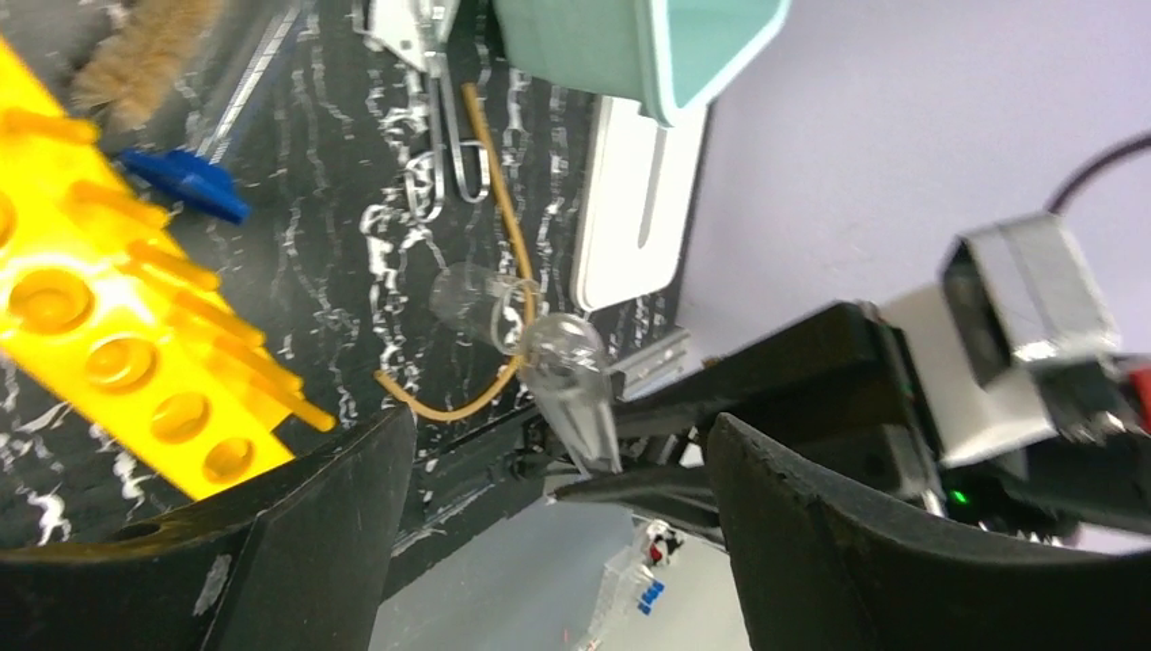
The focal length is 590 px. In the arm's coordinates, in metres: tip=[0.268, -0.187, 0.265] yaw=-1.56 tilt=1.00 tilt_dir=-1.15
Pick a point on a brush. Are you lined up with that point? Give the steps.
Brush: pixel (121, 84)
Spot straight below the gripper: (142, 222)
Error right in the image ≈ 0.011 m (measured in the arm's xy plane; from this camera angle, the point appears left of the landing spot)
Error up in the image ≈ 0.057 m
Image right, in the arm's axes = (cos(yaw), sin(yaw)) = (cos(-1.56), sin(-1.56)) = (0.011, -1.000)
Image up, in the arm's axes = (-sin(yaw), cos(yaw)) = (1.000, 0.011)
Move = error right × image right + error up × image up = 0.011 × (0.011, -1.000) + 0.057 × (1.000, 0.011) = (0.057, -0.010) m
Target = tip + move = (0.268, -0.187) + (0.057, -0.010) = (0.325, -0.197) m
Length of the move = √(0.057² + (-0.010)²) = 0.058 m
Lined up (within 0.02 m)? 0.058 ≥ 0.02, so no
